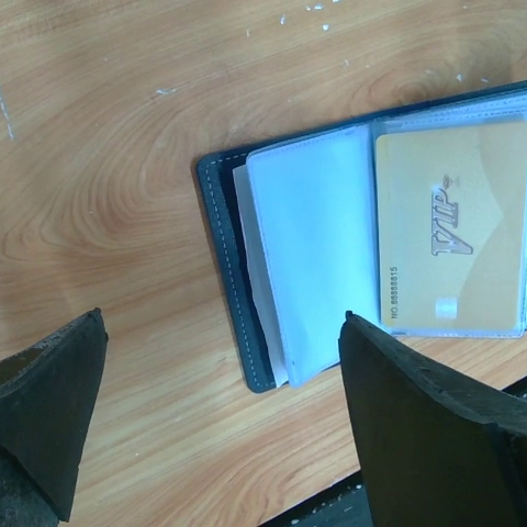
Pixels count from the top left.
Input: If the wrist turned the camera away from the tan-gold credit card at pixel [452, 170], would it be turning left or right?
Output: left
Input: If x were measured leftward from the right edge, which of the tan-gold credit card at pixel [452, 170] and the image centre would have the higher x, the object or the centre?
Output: the centre
